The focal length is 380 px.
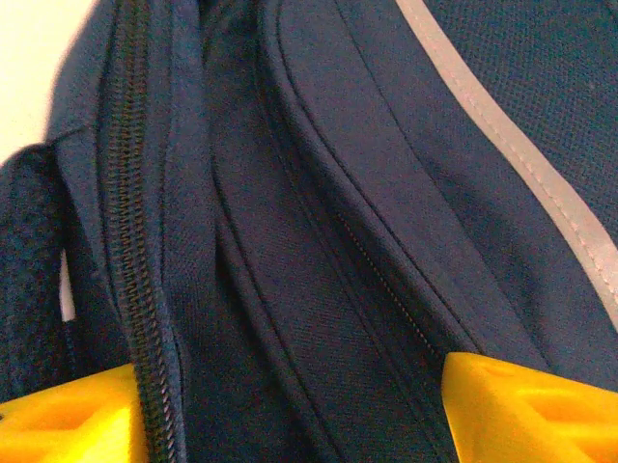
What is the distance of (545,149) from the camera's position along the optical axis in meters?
0.127

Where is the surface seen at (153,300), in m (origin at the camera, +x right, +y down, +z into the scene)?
(-0.030, 0.013, 0.072)

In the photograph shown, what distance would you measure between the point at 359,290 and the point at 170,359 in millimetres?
59

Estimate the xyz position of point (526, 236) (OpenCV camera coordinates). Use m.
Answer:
(0.069, 0.002, 0.120)

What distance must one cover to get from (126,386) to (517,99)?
14.2 centimetres

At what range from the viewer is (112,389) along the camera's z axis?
0.072 meters

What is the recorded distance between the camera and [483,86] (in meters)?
0.129

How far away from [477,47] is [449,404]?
0.383 ft

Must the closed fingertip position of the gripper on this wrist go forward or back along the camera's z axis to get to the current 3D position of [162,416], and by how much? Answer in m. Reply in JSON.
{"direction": "back", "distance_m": 0.024}

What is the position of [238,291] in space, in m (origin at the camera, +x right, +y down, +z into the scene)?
(-0.020, 0.017, 0.105)

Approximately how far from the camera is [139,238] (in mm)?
75

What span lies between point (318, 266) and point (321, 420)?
4.2 centimetres

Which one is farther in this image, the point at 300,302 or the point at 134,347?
the point at 300,302

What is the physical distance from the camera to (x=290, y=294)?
0.110 metres

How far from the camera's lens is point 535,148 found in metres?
0.127

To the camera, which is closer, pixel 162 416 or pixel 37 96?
pixel 162 416

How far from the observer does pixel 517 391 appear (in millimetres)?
70

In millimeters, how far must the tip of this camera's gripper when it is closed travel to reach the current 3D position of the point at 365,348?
22

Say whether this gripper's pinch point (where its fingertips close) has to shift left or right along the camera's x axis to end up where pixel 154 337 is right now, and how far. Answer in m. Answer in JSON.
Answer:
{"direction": "left", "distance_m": 0.031}

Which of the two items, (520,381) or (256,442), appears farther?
(256,442)

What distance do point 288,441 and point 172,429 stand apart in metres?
0.044

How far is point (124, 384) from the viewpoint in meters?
0.074

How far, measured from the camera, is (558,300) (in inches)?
4.60

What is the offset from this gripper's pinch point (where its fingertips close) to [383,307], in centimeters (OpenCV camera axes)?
(2.0, -1.2, 1.8)

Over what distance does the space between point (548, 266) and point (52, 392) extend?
0.442ft
